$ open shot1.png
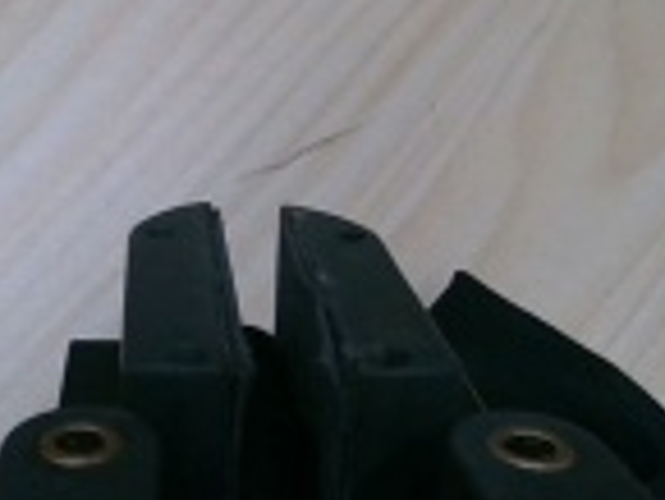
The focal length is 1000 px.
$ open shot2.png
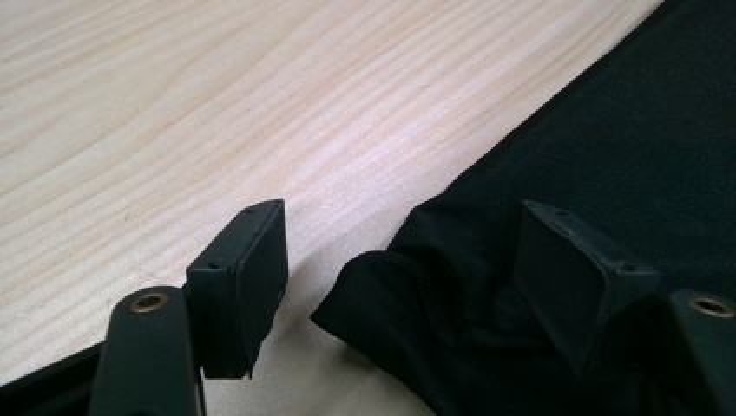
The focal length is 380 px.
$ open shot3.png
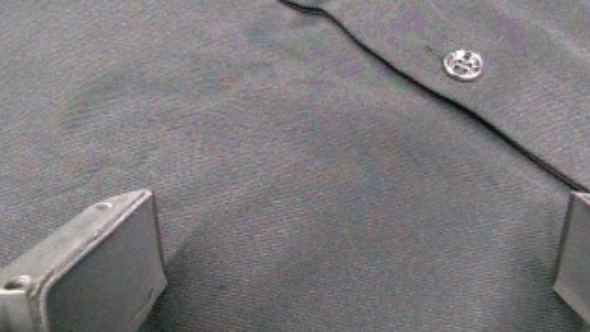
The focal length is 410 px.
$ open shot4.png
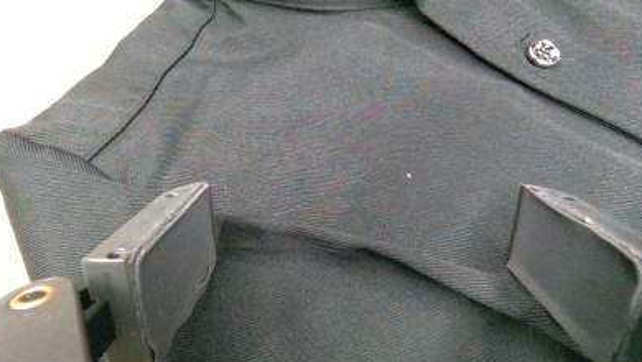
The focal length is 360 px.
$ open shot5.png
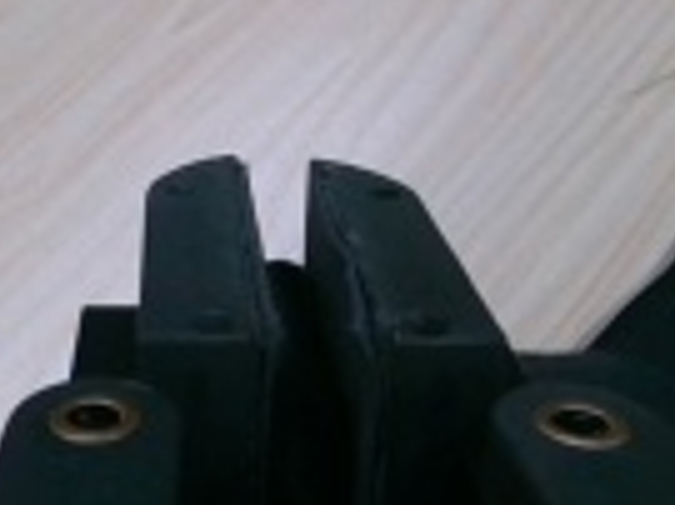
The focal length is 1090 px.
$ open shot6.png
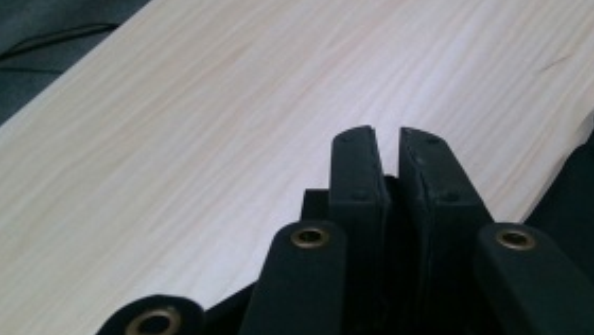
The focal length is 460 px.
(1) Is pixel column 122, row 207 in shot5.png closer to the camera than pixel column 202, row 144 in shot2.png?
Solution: No.
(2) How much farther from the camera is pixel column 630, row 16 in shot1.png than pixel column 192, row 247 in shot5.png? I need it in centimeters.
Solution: 15.5 centimeters.
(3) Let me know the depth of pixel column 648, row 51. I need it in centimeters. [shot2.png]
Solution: Approx. 14.5 centimeters.
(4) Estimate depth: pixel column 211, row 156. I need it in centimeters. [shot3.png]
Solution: Approx. 11.0 centimeters.
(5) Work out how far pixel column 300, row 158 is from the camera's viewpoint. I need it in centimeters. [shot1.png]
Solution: Approx. 21.6 centimeters.
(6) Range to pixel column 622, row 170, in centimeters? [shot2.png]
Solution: Approx. 11.6 centimeters.
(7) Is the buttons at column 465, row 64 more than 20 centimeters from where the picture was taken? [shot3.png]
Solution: No.
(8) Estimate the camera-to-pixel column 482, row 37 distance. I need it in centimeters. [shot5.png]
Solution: Approx. 36.0 centimeters.
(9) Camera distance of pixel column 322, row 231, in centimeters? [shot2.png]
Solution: Approx. 11.6 centimeters.
